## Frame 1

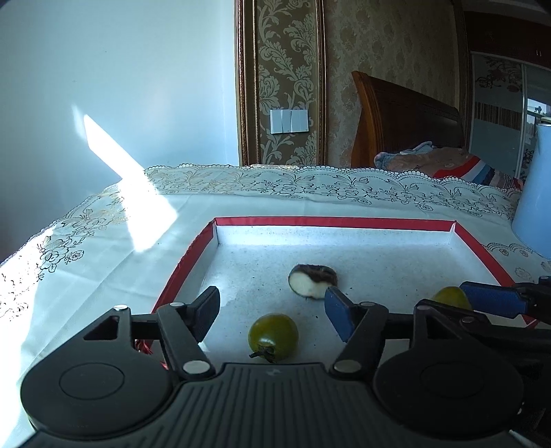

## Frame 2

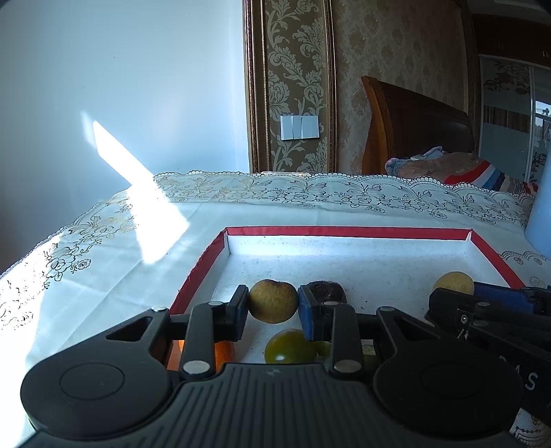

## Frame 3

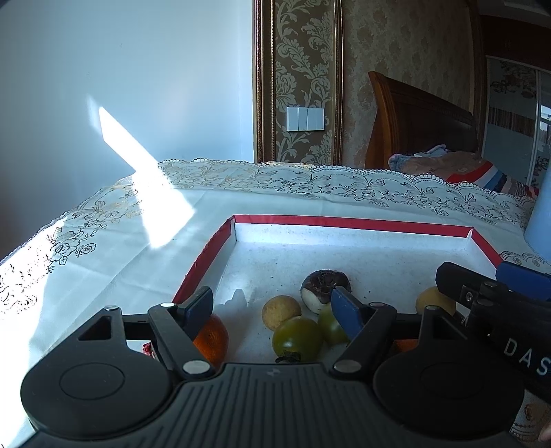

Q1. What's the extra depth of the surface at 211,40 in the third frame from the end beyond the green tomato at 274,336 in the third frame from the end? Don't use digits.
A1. Fifty-one centimetres.

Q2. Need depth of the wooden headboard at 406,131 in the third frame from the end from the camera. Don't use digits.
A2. One hundred twenty-six centimetres.

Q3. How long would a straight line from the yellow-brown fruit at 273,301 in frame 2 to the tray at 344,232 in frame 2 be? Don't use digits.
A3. Seventeen centimetres.

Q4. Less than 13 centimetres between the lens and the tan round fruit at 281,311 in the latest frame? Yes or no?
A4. No.

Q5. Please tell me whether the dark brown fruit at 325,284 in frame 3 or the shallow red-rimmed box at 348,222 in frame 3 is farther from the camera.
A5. The shallow red-rimmed box.

